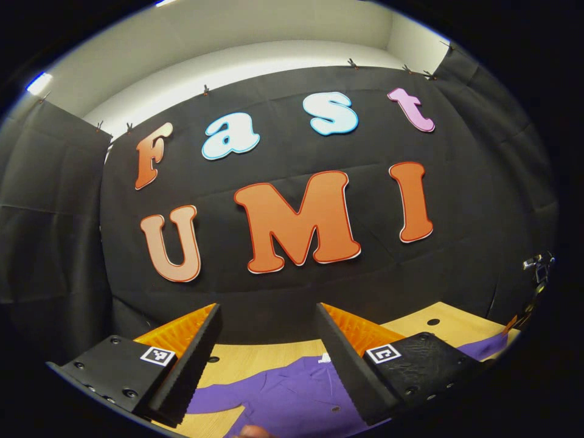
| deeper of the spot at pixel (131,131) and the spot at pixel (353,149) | the spot at pixel (131,131) |
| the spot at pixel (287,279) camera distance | 67 centimetres |
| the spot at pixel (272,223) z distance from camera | 66 centimetres |
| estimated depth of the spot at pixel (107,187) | 78 centimetres |
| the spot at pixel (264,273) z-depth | 67 centimetres |
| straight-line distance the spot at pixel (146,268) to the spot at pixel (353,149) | 110 centimetres |
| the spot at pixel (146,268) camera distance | 73 centimetres |
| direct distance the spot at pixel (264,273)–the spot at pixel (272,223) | 21 centimetres |
